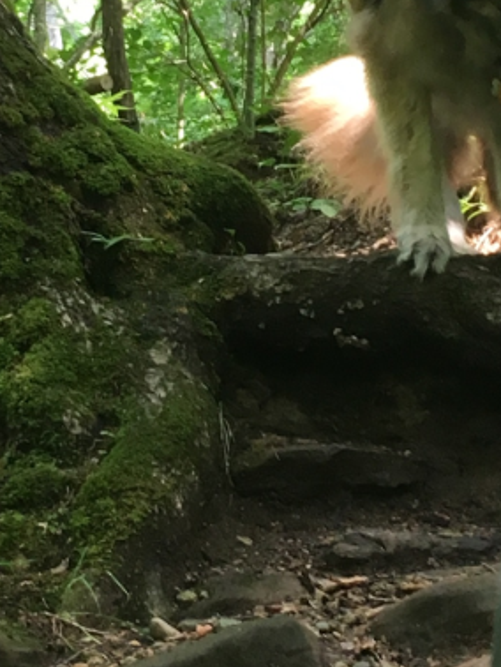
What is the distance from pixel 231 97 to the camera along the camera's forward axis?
31.9 feet

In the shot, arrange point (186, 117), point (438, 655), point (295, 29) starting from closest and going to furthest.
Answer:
point (438, 655)
point (295, 29)
point (186, 117)

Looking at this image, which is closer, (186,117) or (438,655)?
(438,655)

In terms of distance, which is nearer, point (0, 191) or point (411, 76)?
point (0, 191)

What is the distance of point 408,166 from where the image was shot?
4818 mm

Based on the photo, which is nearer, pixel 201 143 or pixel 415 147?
pixel 415 147

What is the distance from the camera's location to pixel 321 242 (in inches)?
279

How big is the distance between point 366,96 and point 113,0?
2.63 meters

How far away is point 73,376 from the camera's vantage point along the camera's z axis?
3.57m

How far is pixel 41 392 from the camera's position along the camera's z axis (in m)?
3.50

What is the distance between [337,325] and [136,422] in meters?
0.91

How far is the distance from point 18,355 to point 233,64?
1245cm

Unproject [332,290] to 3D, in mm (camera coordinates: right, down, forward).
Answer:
(305, -162, 4041)

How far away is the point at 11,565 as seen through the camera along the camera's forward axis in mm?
3143

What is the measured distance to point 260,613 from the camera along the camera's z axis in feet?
10.5

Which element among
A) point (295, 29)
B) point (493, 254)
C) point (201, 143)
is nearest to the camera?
point (493, 254)

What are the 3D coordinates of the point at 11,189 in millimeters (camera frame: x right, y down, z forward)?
(-834, -507, 3853)

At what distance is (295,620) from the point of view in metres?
2.88

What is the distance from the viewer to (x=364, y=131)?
5.70 meters

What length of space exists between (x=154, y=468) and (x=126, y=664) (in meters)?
0.74

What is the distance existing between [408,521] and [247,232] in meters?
1.48

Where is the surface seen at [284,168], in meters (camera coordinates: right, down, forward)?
(0.26, -1.25, 8.19)

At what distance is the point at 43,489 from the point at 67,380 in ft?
1.28
